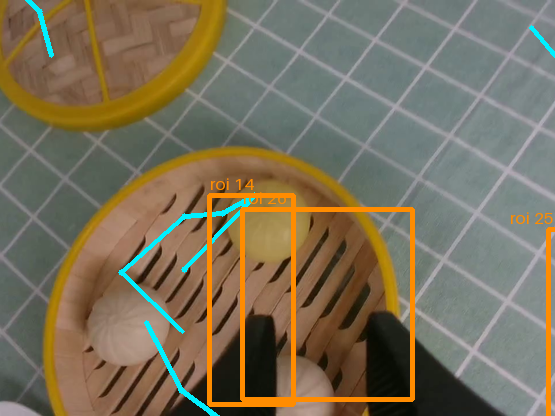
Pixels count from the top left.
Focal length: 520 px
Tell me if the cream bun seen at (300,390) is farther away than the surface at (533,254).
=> no
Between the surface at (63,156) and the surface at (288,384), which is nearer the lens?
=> surface at (288,384)
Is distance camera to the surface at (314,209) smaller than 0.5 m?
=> yes
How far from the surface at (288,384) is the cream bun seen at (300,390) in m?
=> 0.008
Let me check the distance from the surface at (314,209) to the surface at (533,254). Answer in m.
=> 0.153
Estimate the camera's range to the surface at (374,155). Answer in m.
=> 0.404
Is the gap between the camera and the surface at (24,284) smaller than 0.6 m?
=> yes
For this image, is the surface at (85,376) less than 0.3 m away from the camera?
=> no
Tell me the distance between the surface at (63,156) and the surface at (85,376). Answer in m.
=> 0.202
